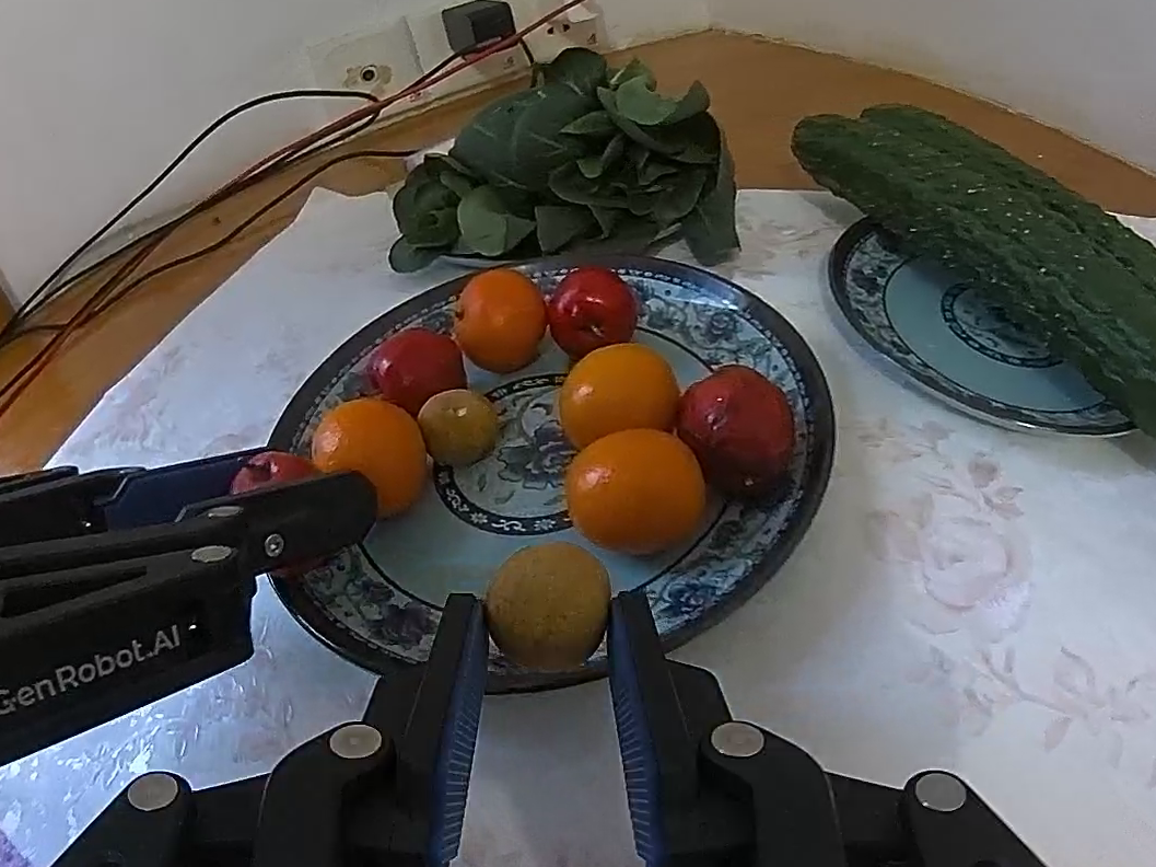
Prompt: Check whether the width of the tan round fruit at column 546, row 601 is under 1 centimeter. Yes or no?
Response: no

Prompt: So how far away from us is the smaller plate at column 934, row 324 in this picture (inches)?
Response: 8.5 inches

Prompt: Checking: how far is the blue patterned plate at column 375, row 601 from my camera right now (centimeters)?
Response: 17.5 centimeters

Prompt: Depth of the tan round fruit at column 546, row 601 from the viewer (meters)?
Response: 0.113 meters

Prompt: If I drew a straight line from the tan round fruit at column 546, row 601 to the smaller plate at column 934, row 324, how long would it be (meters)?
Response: 0.188 meters

